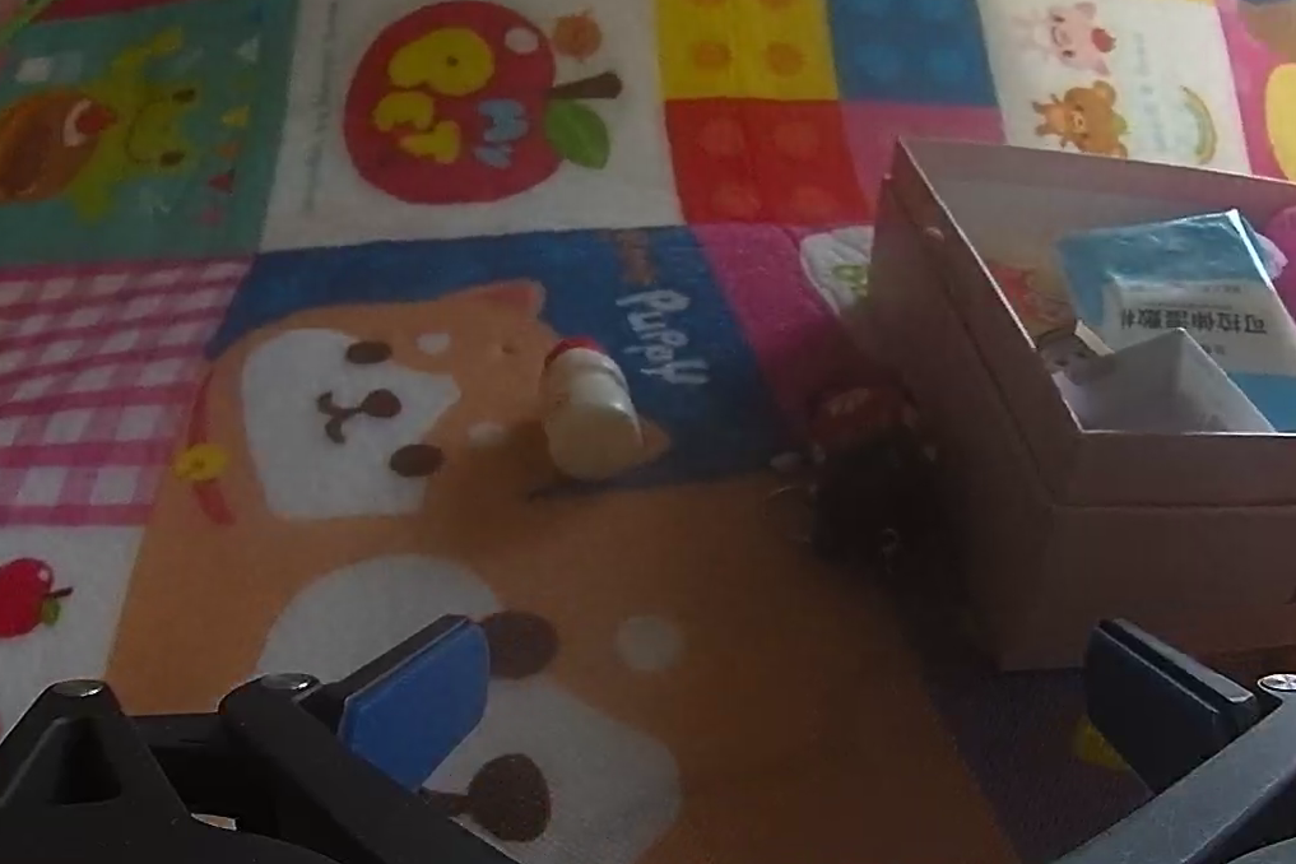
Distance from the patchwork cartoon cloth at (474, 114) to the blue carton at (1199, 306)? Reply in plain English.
Going straight from the blue carton to the patchwork cartoon cloth covers 0.360 m.
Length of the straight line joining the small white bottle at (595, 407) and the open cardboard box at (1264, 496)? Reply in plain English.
Taking depth into account, the small white bottle and the open cardboard box are 0.174 m apart.
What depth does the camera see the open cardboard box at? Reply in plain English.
The distance between the lens and the open cardboard box is 0.195 m.
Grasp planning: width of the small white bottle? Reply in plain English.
The width of the small white bottle is 0.026 m.
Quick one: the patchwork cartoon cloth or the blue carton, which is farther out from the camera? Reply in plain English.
From the camera's viewpoint, the farther of the blue carton and the patchwork cartoon cloth is the patchwork cartoon cloth.
